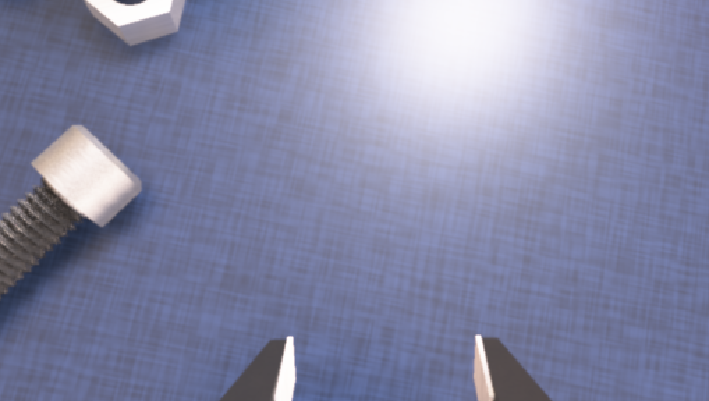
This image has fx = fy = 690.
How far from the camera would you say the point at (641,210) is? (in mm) approx. 266 mm
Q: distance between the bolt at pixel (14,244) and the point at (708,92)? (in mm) approx. 266 mm
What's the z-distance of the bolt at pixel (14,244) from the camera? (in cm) approx. 22.8 cm
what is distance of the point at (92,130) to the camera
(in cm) approx. 25.9 cm
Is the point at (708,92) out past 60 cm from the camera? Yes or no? no
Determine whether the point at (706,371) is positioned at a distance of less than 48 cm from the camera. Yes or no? yes
